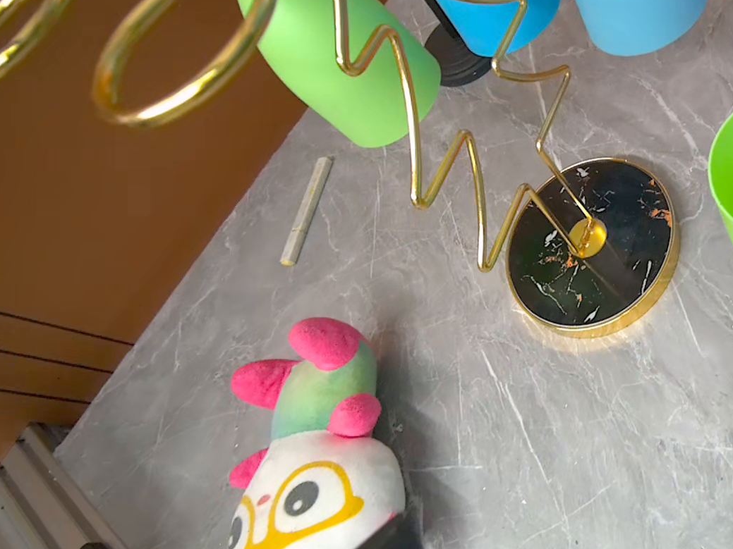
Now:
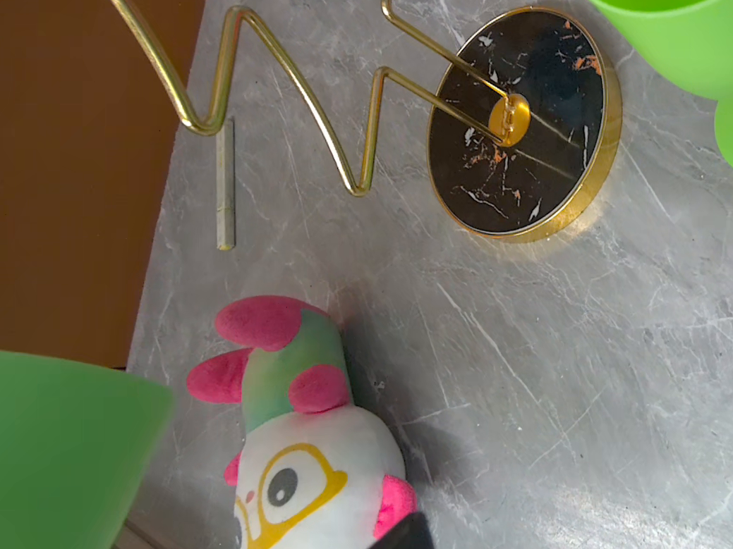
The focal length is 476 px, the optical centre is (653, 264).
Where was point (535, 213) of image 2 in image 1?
[590, 317]
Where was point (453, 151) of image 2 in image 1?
[531, 247]
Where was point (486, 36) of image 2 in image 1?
[583, 169]
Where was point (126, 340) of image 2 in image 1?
[146, 318]
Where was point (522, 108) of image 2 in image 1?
[600, 232]
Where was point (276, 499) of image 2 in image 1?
[292, 508]
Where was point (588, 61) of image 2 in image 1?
[662, 213]
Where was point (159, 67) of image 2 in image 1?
[414, 160]
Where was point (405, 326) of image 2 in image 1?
[439, 380]
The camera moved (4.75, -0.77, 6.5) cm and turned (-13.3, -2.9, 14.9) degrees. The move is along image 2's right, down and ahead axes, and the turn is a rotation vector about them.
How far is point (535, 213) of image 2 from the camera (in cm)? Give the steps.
Same point in image 1: (590, 317)
Lens distortion: small
With the camera's turn undone = (590, 317) rotated by (13.3, 2.9, -14.9) degrees = (616, 218)
Shift in x = 616 - 535 = 81 px
Pixels from centre = 616 - 653 = -37 px
Depth = (focal length × move right - pixels from centre × move ahead) / shift = (476 × 4.75 - (-37) × 6.5) / 81 = (2261 - (-240.5)) / 81 = 2501.5 / 81 = 30.9 cm
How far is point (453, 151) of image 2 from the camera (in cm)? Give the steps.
Same point in image 1: (531, 247)
Lens distortion: small
With the camera's turn undone = (531, 247) rotated by (13.3, 2.9, -14.9) degrees = (538, 166)
Shift in x = 538 - 453 = 85 px
Pixels from centre = 538 - 653 = -115 px
Depth = (focal length × move right - pixels from centre × move ahead) / shift = (476 × 4.75 - (-115) × 6.5) / 85 = (2261 - (-747.5)) / 85 = 3008.5 / 85 = 35.4 cm
